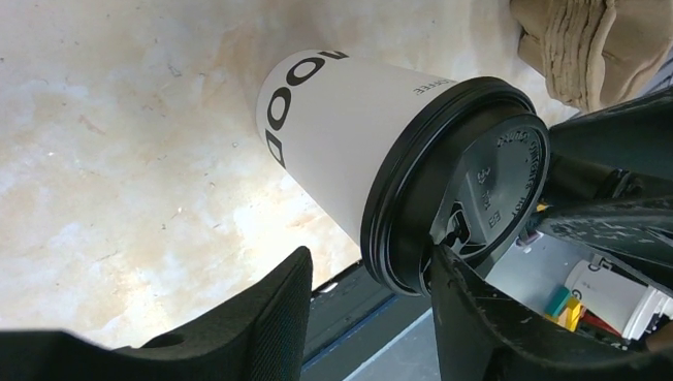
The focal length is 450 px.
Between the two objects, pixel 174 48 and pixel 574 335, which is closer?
pixel 574 335

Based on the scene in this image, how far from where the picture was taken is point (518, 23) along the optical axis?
0.325 m

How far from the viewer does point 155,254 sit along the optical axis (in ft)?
0.744

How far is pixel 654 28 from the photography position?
305mm

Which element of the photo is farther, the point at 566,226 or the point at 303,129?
the point at 303,129

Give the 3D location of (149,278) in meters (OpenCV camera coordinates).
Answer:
(-0.094, 0.044, 0.231)

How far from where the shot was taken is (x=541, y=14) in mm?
286

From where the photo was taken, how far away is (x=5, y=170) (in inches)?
6.77

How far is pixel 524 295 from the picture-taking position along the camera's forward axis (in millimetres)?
620

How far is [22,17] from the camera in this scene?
0.155 m

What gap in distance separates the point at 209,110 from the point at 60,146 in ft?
0.197

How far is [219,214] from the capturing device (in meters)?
0.239

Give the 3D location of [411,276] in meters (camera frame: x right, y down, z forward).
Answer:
(0.026, 0.029, 0.151)

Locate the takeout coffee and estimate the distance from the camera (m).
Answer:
(359,148), 0.156 m

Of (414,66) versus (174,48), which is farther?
(414,66)

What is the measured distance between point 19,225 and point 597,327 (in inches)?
37.71

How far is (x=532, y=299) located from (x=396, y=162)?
1.988 feet

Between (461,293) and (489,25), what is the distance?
26.2cm
